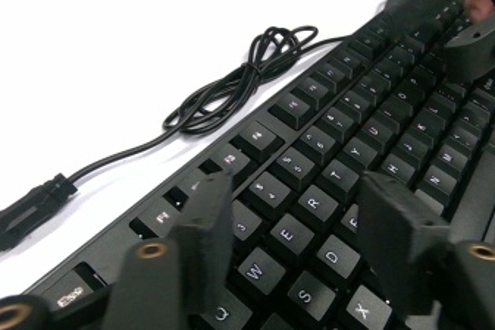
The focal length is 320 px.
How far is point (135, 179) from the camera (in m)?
0.152
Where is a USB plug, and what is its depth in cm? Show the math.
Position in the image: (12, 223)
Opposite edges: (4, 210), (22, 237)
Span in the image = sqrt((22 - 4)**2 + (237 - 210)**2) = 32 px
Real span ~ 1.3 cm
Distance = focal length * real span / span in the image = 320 * 1.3 / 32 = 13.0 cm
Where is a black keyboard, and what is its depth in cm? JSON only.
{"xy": [370, 113], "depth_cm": 17.7}
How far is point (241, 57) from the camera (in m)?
0.217
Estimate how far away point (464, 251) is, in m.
0.065
